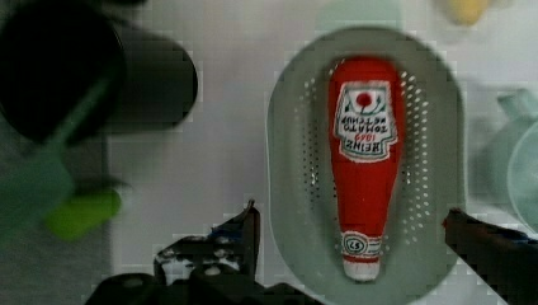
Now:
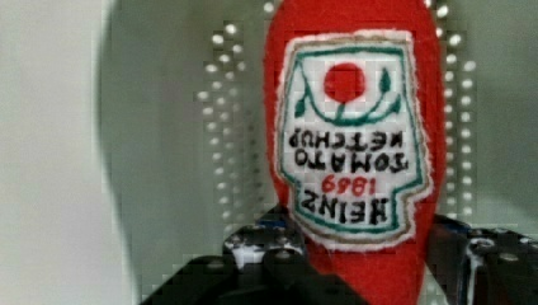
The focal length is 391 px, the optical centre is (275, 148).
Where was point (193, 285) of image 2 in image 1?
on the gripper
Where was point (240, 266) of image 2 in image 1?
on the gripper
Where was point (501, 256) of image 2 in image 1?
on the gripper
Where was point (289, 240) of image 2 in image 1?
on the gripper
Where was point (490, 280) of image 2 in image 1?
on the gripper
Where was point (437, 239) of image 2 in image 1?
on the gripper
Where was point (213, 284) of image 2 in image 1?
on the gripper
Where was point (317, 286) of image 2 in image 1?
on the gripper
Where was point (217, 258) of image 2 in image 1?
on the gripper
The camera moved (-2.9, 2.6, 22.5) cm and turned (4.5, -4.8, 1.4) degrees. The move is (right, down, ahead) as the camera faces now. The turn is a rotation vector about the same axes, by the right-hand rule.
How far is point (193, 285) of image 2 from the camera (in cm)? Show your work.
In image 1: it moves with the camera, so can't triangulate
Depth by eye ≈ 9.6 cm
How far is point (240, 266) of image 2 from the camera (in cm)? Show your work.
In image 1: it moves with the camera, so can't triangulate
Depth by eye ≈ 11.4 cm
